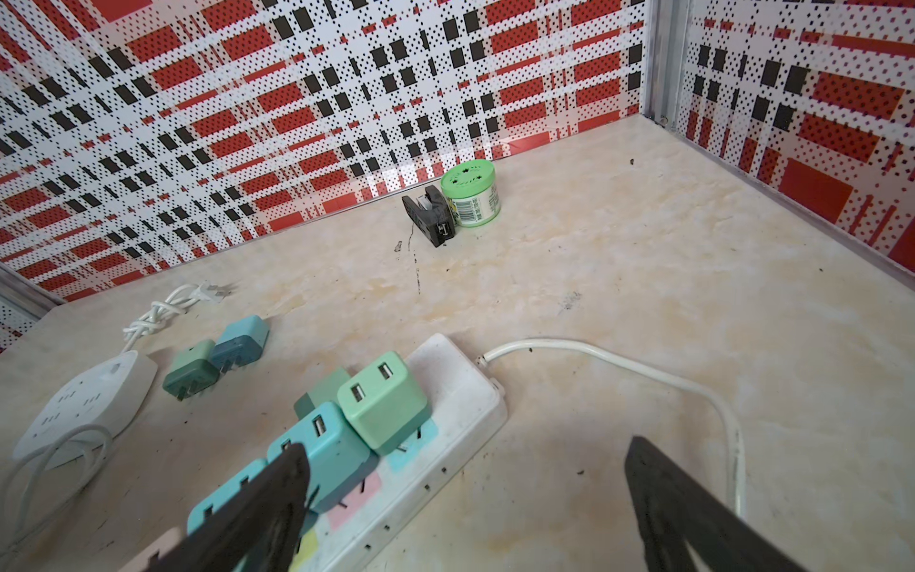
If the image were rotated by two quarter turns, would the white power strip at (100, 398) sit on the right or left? right
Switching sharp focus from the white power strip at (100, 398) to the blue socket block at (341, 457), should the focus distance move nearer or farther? nearer
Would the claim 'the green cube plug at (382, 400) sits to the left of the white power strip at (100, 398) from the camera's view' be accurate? no
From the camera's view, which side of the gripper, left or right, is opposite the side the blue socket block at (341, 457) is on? right
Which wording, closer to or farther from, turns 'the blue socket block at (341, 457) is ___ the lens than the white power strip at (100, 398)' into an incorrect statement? farther from
